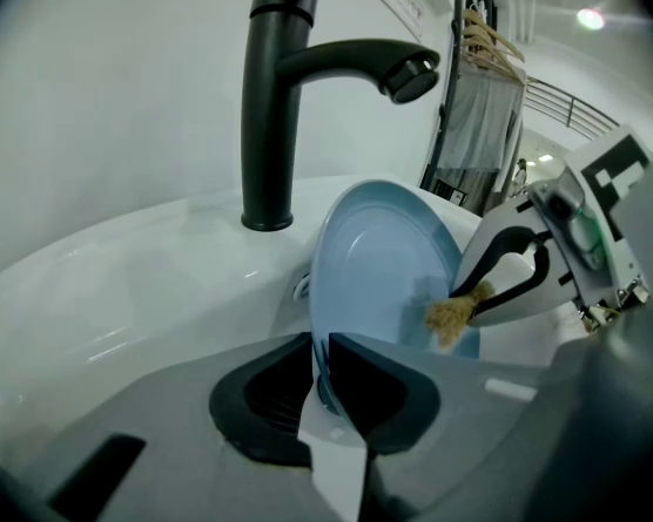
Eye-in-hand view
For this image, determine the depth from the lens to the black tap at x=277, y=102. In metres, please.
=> Close to 0.079 m.
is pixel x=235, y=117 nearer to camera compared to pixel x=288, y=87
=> No
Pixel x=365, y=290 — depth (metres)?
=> Approximately 0.144 m.
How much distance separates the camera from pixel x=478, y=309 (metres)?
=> Estimated at 0.124 m.
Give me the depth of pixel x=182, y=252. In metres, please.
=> About 0.100 m from the camera.
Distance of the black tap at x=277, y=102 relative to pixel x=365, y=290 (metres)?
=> About 0.147 m, straight-line.
